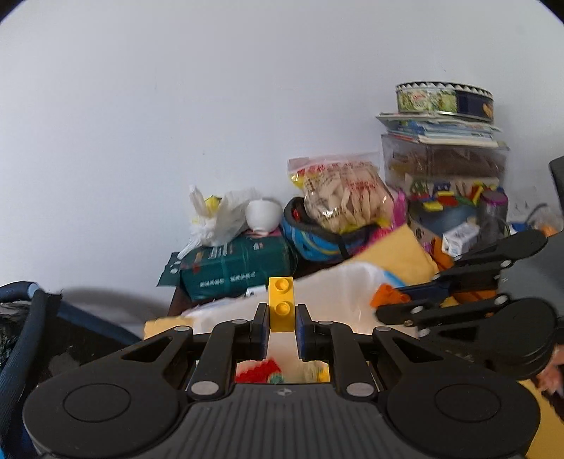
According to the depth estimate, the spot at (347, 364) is 7 cm from the camera.
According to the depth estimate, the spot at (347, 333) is 9 cm from the camera.
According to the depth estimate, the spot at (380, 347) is 8 cm from the camera.
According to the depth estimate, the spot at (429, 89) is 39 cm from the camera.
